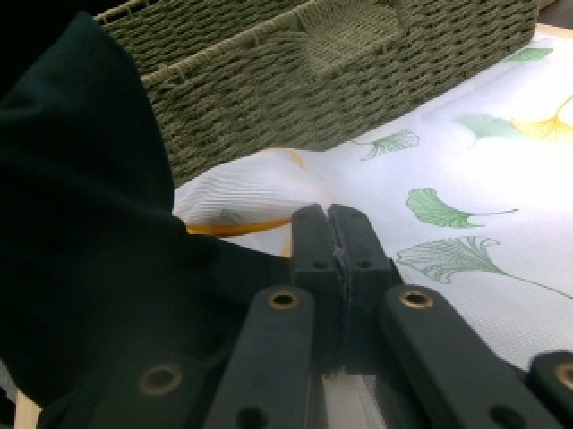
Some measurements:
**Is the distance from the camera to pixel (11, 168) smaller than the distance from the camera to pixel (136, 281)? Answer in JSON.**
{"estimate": true}

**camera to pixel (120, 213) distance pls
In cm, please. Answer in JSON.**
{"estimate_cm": 11}

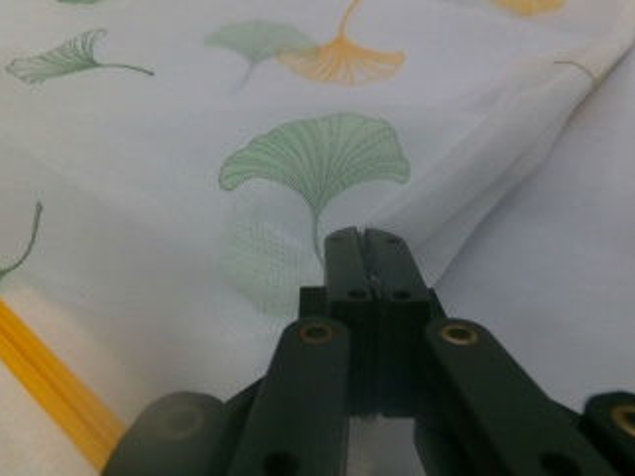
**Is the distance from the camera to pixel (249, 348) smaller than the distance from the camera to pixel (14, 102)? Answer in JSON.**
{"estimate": true}

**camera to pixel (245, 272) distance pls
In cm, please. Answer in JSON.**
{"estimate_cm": 13}

